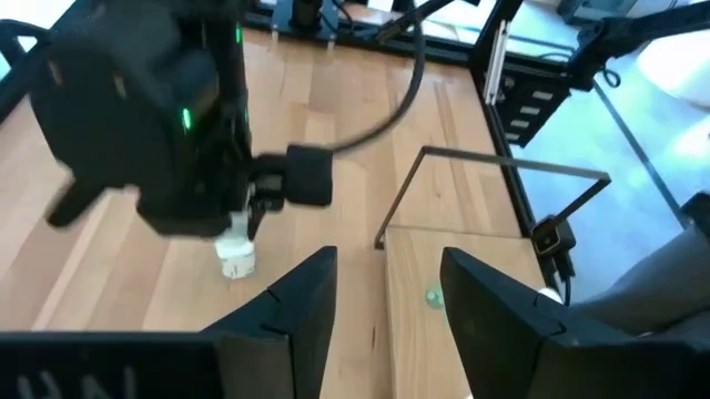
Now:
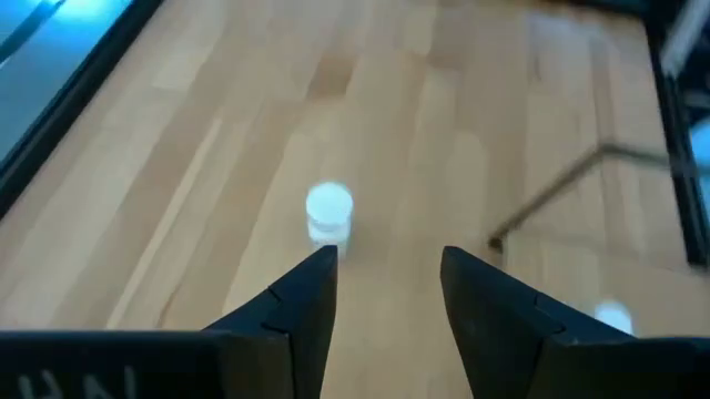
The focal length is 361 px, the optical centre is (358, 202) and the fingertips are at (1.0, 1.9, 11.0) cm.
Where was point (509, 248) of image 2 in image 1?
[388, 244]
